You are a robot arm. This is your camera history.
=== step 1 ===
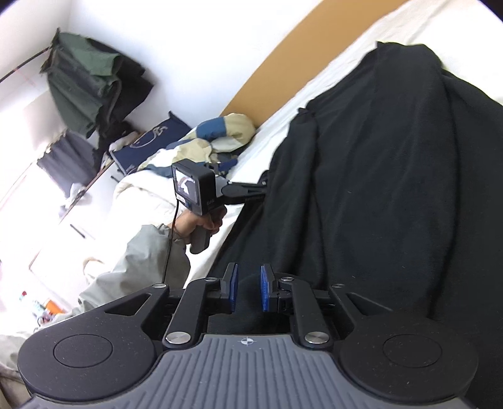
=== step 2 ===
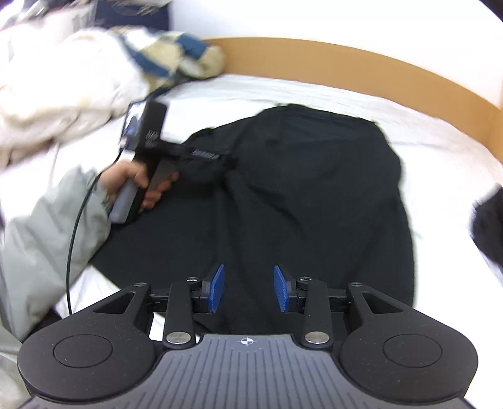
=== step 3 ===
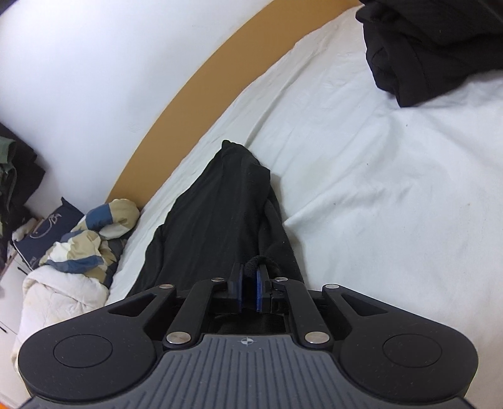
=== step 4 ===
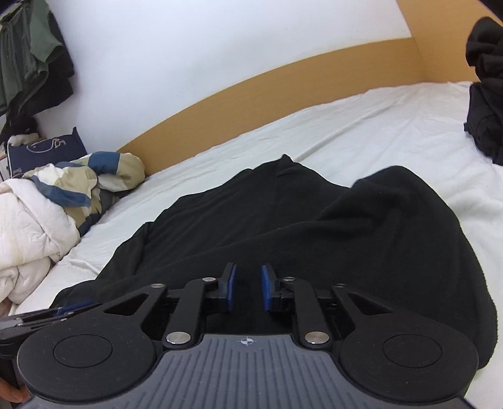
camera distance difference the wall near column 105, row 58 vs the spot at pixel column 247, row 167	0.311 m
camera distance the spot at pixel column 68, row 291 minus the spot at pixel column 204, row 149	-0.758 m
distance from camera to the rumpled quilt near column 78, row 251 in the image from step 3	0.787 m
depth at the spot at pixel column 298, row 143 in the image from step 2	0.435 m
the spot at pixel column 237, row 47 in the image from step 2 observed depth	0.901 m
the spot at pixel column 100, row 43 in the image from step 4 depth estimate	0.825 m
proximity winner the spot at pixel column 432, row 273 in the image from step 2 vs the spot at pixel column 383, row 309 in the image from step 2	the spot at pixel column 383, row 309 in the image from step 2
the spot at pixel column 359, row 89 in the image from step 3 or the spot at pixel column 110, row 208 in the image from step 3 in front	the spot at pixel column 359, row 89 in the image from step 3
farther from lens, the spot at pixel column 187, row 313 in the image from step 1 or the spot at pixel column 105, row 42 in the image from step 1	the spot at pixel column 105, row 42 in the image from step 1
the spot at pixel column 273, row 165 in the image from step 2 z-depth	0.370 m
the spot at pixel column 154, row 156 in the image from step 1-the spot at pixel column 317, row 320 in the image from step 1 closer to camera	the spot at pixel column 317, row 320 in the image from step 1
